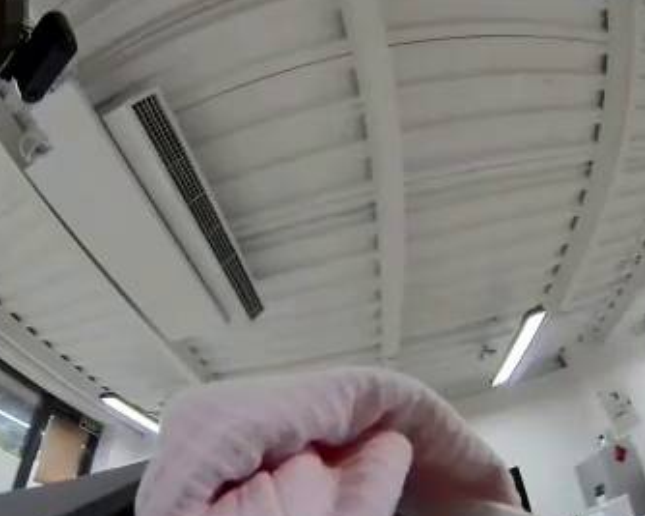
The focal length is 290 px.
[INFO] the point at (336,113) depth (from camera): 1.46 m
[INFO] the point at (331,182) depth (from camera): 1.69 m
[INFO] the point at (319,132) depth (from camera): 1.50 m
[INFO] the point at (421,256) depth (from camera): 2.17 m
